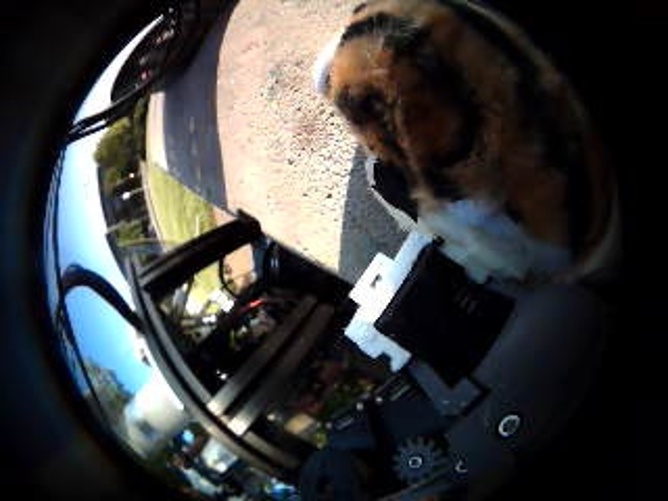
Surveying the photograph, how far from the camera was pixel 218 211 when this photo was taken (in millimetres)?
1223

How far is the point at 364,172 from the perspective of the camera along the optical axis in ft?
0.270

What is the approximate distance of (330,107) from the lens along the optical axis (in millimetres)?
67

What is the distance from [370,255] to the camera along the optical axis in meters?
0.107

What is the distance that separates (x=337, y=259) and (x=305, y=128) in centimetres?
9.3

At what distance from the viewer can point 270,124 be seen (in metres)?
0.087

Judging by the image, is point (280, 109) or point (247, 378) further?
point (247, 378)

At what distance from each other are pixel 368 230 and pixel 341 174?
3.9cm

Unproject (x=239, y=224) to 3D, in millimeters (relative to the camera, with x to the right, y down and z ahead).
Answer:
(-201, -48, 306)

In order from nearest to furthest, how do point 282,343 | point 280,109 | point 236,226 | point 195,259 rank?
point 280,109 → point 282,343 → point 195,259 → point 236,226

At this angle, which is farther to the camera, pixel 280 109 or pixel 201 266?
pixel 201 266

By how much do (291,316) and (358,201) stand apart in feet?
0.560

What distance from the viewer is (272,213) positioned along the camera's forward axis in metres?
0.130

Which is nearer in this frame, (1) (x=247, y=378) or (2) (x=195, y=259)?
(1) (x=247, y=378)

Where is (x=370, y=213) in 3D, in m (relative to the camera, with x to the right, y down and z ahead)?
(0.023, -0.020, 0.094)

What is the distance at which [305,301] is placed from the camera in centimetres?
21.2

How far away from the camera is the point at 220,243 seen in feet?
0.871

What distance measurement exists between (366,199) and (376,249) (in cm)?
3.4

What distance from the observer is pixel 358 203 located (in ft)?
0.306

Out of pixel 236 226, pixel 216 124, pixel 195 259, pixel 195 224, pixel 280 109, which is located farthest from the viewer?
pixel 195 224

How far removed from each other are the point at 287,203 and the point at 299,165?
3.2cm

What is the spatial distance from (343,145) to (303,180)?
0.036 meters

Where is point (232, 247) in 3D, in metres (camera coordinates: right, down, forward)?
(-0.208, 0.001, 0.295)
